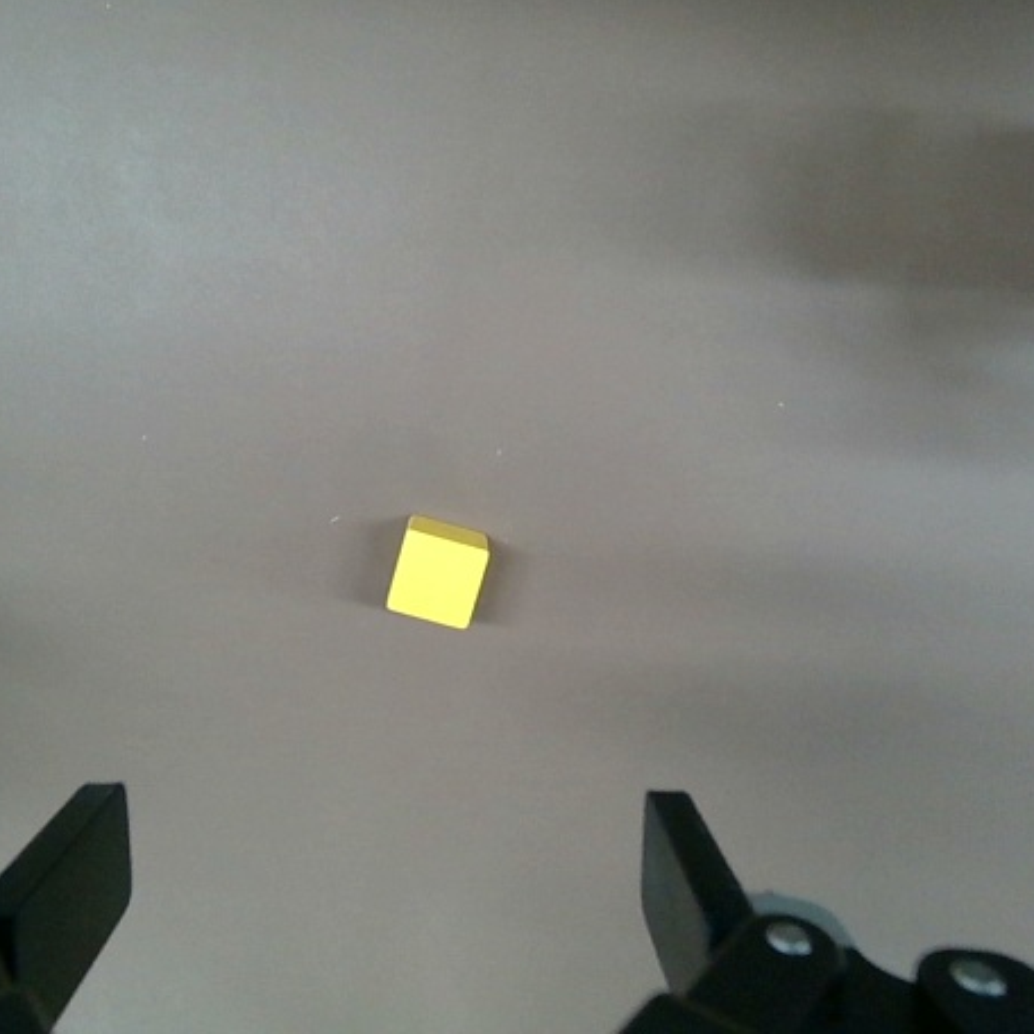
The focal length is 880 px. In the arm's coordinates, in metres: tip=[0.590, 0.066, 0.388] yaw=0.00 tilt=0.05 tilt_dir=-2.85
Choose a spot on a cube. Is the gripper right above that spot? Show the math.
Cube: pixel (436, 574)
Going straight down, the gripper lands at: (460, 506)
Gap right in the picture ≈ -0.013 m
Gap up in the picture ≈ -0.033 m
Picture right, in the arm's axes = (cos(yaw), sin(yaw)) = (cos(0.00), sin(0.00)) = (1.000, 0.000)
Picture up, in the arm's axes = (-sin(yaw), cos(yaw)) = (0.000, 1.000)
Move = gap right × picture right + gap up × picture up = -0.013 × (1.000, 0.000) + (-0.033) × (0.000, 1.000) = (-0.013, -0.033) m
Target = tip + move = (0.590, 0.066) + (-0.013, -0.033) = (0.577, 0.033) m
Distance to move = √((-0.013)² + (-0.033)²) = 0.035 m
Lined up (within 0.02 m)? 0.035 ≥ 0.02, so no
